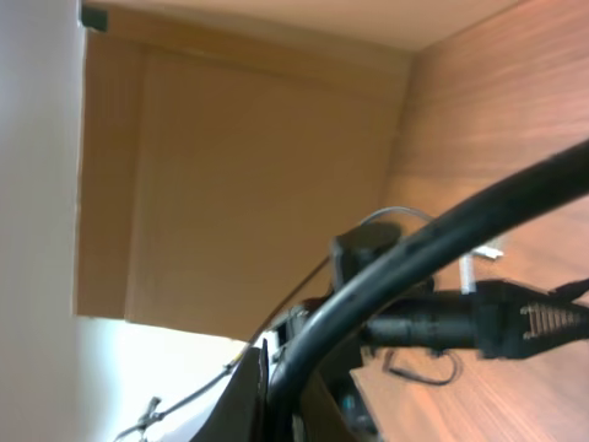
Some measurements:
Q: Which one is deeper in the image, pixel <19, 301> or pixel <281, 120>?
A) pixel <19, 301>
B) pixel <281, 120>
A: A) pixel <19, 301>
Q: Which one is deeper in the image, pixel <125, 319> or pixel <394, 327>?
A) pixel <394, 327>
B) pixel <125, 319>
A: B) pixel <125, 319>
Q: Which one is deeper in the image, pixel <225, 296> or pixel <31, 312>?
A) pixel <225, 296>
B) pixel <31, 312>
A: B) pixel <31, 312>
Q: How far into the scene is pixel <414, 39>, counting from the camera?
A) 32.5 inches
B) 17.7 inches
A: A) 32.5 inches
